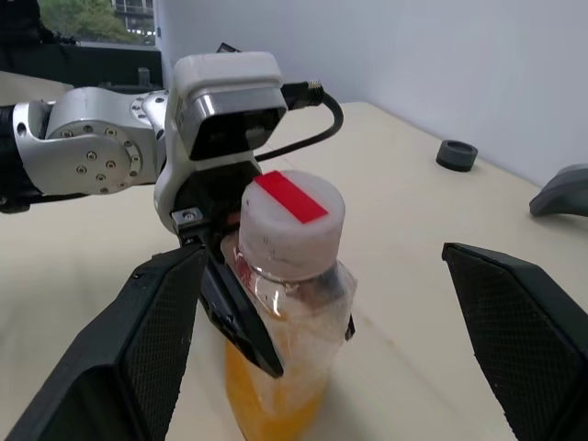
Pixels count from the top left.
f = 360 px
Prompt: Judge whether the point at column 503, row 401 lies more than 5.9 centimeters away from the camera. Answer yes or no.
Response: yes

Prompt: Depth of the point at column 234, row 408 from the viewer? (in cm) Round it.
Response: 22 centimeters

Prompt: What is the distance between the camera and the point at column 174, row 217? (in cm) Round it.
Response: 19 centimeters

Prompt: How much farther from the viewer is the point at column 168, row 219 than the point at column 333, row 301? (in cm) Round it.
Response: 7 centimeters

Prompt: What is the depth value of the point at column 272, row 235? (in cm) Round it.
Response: 13 centimeters

